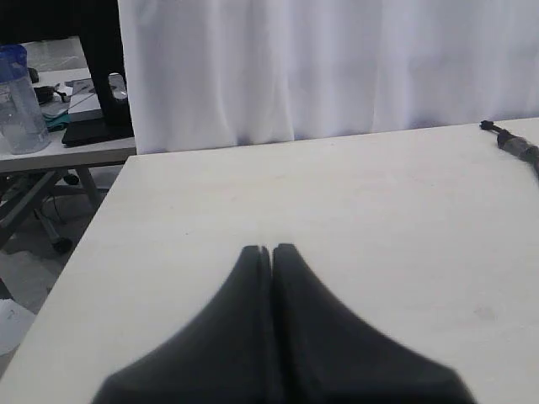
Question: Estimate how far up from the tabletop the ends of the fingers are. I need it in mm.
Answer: The tips are 194 millimetres up.

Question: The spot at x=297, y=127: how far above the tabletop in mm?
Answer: Its height is 23 millimetres.

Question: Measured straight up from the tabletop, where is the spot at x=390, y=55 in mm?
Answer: Its height is 121 millimetres.

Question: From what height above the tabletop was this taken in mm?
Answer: The camera is at 281 millimetres.

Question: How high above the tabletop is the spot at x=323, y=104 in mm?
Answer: It's 57 millimetres up.

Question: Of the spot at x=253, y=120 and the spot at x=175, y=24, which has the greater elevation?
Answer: The spot at x=175, y=24 is higher.

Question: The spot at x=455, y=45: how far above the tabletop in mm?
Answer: It's 125 millimetres up.

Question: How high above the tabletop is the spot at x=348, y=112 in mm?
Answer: It's 39 millimetres up.

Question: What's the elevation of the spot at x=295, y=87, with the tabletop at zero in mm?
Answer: It's 88 millimetres up.

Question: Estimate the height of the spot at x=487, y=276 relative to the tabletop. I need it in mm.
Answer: Its height is 0 millimetres.

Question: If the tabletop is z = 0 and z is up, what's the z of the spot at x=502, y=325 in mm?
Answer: Its height is 0 millimetres.

